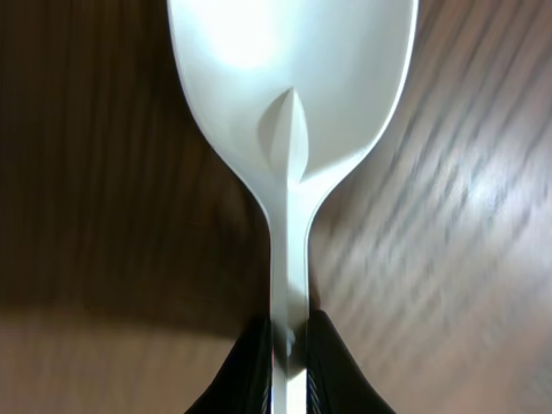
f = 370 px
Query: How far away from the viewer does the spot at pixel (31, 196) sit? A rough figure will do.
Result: It's roughly 3 inches from the lens.
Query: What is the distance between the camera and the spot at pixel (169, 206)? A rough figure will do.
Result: It's roughly 3 inches from the lens.
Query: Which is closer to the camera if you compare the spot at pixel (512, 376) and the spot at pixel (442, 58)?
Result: Closer: the spot at pixel (442, 58)
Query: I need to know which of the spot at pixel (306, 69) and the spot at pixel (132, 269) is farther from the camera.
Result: The spot at pixel (132, 269) is the farther one.
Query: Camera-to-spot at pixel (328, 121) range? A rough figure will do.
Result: Approximately 3 inches.
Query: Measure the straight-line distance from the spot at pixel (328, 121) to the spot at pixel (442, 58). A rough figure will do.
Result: Close to 1 inch.
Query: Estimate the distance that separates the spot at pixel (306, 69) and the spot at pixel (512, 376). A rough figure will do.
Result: About 4 inches apart.
